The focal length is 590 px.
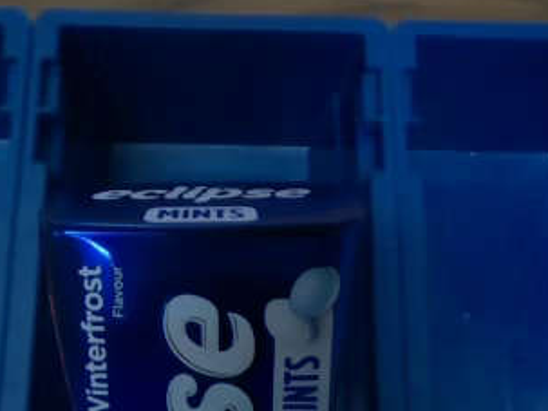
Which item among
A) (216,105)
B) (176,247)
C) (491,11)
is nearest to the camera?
(176,247)

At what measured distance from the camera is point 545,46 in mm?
187

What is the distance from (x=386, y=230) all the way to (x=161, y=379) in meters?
0.104

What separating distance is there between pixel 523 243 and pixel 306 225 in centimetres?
20.6

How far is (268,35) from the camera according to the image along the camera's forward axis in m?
0.175

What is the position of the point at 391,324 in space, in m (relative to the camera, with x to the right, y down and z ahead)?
(0.030, 0.031, 0.152)

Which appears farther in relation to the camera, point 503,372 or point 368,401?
point 503,372

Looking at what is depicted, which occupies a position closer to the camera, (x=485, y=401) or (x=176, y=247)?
(x=176, y=247)

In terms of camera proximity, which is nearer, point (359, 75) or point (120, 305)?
point (120, 305)

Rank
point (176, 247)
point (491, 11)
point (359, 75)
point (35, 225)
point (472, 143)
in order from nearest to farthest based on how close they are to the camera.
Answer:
point (176, 247) < point (35, 225) < point (359, 75) < point (472, 143) < point (491, 11)

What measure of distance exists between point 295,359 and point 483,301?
0.627 ft

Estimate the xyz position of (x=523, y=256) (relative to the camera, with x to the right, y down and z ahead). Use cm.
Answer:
(9.9, 2.1, 24.5)

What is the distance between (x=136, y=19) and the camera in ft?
0.561

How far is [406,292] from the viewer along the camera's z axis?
0.512 ft

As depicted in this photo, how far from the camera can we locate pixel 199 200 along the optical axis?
0.072 m

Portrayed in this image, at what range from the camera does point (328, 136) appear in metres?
0.212

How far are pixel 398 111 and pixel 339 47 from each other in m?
0.028

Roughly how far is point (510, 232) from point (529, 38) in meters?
0.090

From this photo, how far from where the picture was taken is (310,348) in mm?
66

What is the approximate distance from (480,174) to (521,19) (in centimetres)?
8.2

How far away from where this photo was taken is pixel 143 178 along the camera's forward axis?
234 millimetres

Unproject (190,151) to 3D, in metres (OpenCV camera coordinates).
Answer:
(-0.034, -0.022, 0.241)

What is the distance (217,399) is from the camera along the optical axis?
0.066 m
